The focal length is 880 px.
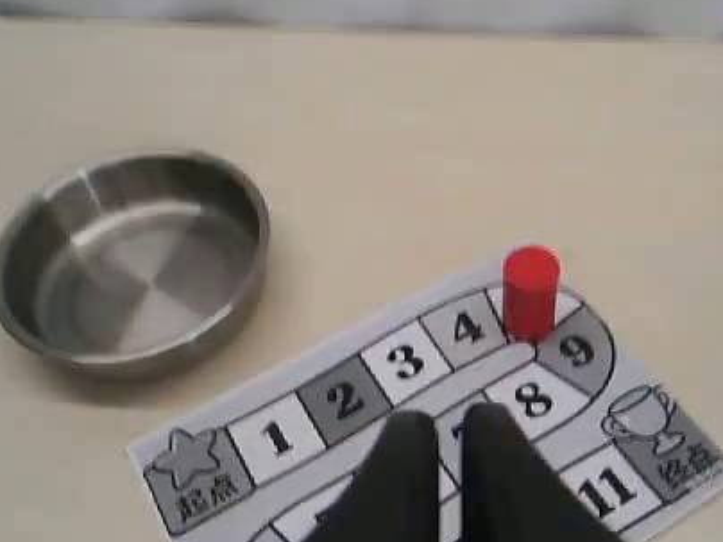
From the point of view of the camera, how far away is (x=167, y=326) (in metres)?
0.596

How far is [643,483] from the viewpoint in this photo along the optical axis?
1.617ft

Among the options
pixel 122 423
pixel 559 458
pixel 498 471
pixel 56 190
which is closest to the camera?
pixel 498 471

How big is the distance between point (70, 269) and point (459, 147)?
0.295 m

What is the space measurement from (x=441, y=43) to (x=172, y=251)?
0.297 metres

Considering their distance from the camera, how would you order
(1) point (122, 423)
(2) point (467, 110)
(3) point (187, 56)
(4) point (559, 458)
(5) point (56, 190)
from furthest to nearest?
(3) point (187, 56) > (2) point (467, 110) > (5) point (56, 190) > (1) point (122, 423) > (4) point (559, 458)

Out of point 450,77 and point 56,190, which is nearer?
point 56,190

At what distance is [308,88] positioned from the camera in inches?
28.95

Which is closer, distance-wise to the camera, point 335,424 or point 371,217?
point 335,424

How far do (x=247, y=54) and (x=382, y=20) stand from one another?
12.0 cm

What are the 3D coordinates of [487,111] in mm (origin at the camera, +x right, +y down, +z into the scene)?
(100, -127, 695)

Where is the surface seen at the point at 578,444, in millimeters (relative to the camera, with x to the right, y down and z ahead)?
(128, 102, 512)

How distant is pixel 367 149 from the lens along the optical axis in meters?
0.683

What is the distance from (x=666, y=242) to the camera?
0.596 meters

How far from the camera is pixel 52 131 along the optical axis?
73.2 cm

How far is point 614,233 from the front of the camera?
1.984 ft

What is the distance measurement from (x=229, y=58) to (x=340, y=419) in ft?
1.217

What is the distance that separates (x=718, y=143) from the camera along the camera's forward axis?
25.48 inches

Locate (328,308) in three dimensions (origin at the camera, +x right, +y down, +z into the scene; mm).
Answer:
(-22, 25, 592)

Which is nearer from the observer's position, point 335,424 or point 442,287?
point 335,424

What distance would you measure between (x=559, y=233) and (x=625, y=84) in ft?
0.551

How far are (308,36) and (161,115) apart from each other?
148 millimetres

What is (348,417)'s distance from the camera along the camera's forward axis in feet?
1.776
